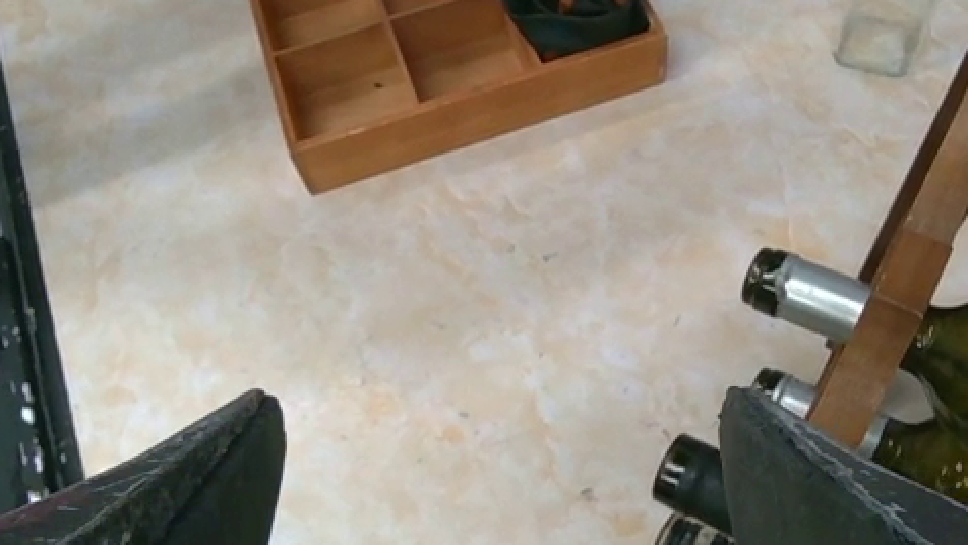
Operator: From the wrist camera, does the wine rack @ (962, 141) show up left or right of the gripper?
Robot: Right
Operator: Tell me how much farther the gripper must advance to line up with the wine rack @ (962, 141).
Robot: 13.9 centimeters
